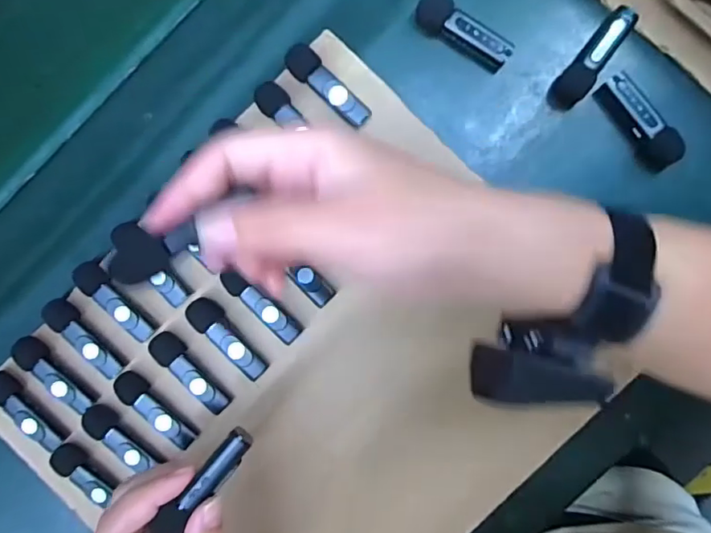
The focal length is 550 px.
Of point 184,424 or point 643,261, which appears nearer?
point 643,261

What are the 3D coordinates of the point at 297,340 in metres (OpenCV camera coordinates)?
(-0.038, 0.049, 0.359)

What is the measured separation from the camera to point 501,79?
359mm

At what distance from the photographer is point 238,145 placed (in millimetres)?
214

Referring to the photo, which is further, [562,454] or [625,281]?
[562,454]

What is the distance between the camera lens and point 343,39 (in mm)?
360

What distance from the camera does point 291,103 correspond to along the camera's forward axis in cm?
34.9

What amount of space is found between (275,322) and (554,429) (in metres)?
0.194

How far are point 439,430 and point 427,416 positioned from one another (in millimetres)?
13

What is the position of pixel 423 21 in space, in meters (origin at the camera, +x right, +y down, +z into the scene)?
(0.043, -0.157, 0.354)

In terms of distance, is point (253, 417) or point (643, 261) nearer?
point (643, 261)

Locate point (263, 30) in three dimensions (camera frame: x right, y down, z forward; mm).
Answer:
(-61, -157, 362)

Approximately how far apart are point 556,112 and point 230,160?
23.6 cm

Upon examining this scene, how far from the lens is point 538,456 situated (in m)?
0.363

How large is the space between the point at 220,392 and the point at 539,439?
21.0 cm

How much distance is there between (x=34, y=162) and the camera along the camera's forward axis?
0.377 m

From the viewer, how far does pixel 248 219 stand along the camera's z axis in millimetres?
199

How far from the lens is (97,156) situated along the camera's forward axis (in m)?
0.363

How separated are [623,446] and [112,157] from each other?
0.384 meters

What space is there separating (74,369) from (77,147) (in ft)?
0.499

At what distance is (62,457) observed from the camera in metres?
0.350
